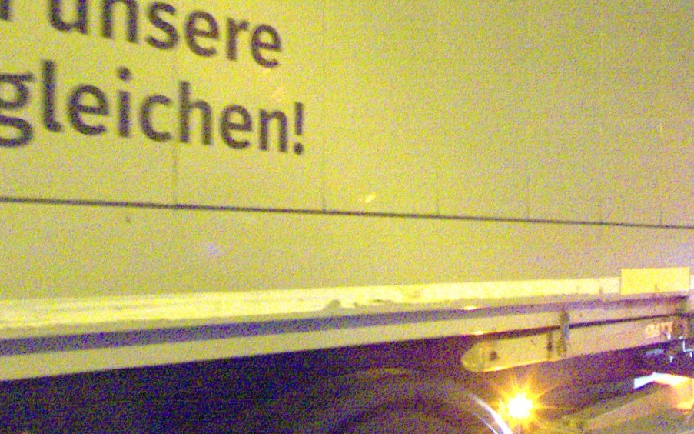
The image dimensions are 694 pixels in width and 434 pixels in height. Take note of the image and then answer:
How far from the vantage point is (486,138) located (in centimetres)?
237

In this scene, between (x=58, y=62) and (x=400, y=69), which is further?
(x=400, y=69)

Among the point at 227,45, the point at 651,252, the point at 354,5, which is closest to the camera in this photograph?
the point at 227,45

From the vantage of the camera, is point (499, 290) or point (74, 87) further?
point (499, 290)

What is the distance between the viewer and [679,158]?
3.03m

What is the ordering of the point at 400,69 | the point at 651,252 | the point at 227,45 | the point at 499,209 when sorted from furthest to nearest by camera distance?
the point at 651,252, the point at 499,209, the point at 400,69, the point at 227,45

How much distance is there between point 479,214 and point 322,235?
63 centimetres

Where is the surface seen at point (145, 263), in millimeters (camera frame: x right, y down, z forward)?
(-407, 93, 1584)

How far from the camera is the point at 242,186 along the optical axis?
69.4 inches

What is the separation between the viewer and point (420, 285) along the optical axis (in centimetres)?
228

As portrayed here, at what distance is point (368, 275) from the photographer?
209 cm

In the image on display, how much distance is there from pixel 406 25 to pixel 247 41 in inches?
19.9

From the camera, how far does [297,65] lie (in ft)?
6.04

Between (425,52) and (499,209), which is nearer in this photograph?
(425,52)

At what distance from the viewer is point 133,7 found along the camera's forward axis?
1.89 metres

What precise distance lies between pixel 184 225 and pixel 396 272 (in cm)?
63

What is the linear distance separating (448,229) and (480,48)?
55 cm

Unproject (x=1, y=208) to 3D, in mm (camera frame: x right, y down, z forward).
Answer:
(-630, -14, 1443)

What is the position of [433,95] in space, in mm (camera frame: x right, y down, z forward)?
(253, -340, 2218)

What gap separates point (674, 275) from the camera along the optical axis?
2.99 metres

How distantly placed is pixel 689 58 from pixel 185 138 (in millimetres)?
2276

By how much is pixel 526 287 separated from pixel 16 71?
1519 millimetres

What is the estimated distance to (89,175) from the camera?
5.04 ft
